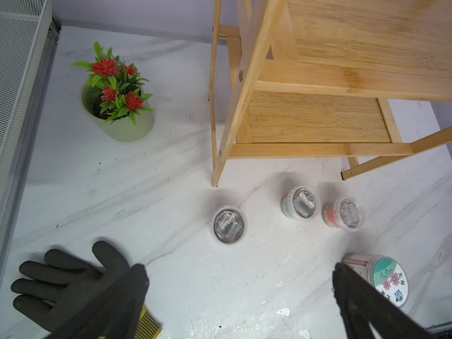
Viewed through the wrist-mounted camera, the black glove is displaced vertically from the gripper's boresight by 20.9 cm down.
The lateral and vertical move bringing the gripper in line with the potted red plant is 21.0 cm to the left and 4.2 cm up.
Taken left-right from the claw, the flower-lidded tub at (381, 271) is located 26.2 cm to the right.
Depth-wise, along the approach, the potted red plant lies in front of the fingers by 26.3 cm.
The approach-axis offset between the TCP and the flower-lidded tub at (381, 271) is 17.4 cm.
With respect to the gripper tips, the lateral displacement of the black glove is 28.2 cm to the left.
